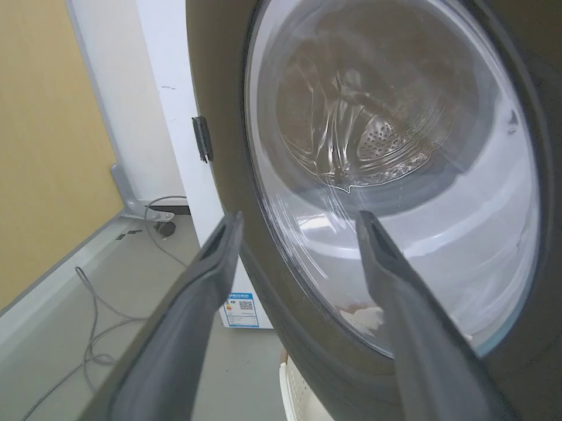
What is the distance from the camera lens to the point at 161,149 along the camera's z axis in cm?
103.2

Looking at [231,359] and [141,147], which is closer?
[231,359]

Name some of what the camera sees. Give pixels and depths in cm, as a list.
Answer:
- yellow wall [9,147]: 72.5 cm

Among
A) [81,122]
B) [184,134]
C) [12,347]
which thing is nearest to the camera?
[184,134]

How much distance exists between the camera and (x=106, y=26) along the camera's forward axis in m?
0.840

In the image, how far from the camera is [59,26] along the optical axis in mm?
802

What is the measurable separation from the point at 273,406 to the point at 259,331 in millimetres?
168

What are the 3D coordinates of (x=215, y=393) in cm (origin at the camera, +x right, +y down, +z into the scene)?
(-12.8, 35.6, 56.9)

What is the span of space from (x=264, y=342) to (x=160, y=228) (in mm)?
613

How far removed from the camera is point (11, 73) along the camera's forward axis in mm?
708

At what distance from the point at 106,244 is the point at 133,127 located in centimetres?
41.9

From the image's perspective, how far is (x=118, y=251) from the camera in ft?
3.376

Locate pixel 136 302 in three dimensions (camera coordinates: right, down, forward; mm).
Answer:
(-392, 249, 809)

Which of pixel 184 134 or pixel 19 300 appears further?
pixel 19 300

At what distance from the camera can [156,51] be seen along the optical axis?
37.4cm

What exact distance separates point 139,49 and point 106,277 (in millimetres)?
697

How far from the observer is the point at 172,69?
38.2 cm

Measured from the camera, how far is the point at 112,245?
1067mm
